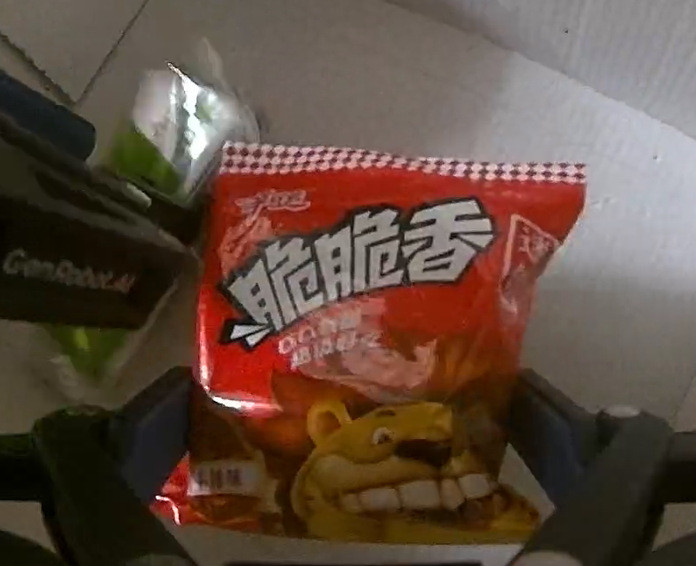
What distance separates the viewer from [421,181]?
0.373 feet

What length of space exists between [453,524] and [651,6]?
0.500ft

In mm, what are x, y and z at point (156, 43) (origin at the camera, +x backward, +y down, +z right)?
(-265, -102, -84)

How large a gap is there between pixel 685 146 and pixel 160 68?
0.213 m

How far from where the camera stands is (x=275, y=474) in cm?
11.9

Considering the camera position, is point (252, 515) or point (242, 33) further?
point (242, 33)

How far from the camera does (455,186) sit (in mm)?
113

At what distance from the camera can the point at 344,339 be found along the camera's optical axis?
115 mm

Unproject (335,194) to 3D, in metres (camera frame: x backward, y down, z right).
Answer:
(-0.115, -0.016, -0.002)

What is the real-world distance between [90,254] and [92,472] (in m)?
0.033

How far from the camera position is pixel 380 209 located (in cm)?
11.4

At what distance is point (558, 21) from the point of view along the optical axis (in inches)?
7.91

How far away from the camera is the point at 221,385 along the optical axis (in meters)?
0.118

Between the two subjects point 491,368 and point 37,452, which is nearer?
point 37,452

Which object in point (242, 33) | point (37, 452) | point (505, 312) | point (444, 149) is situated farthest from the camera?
point (242, 33)

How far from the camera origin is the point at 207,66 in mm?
258

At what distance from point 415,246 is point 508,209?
18 mm

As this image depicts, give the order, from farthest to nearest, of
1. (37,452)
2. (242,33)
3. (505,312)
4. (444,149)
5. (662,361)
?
1. (242,33)
2. (444,149)
3. (662,361)
4. (505,312)
5. (37,452)

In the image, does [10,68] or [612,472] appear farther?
[10,68]

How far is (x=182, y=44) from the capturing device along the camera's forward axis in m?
0.262

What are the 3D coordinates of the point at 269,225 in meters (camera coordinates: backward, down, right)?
(-0.117, -0.010, -0.014)

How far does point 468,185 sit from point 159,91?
16.4cm

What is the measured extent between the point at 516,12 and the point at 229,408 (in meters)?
0.168
